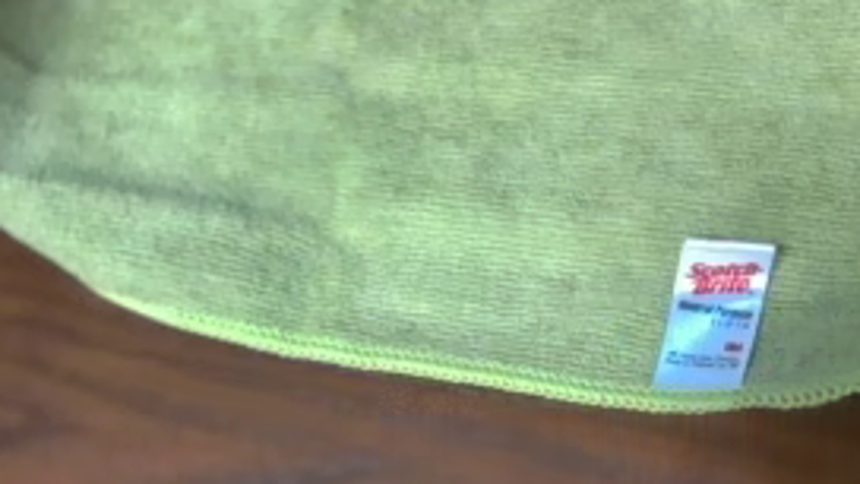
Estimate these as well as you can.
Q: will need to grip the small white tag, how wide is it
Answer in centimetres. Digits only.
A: 2
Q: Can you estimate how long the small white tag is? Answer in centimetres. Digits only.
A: 4
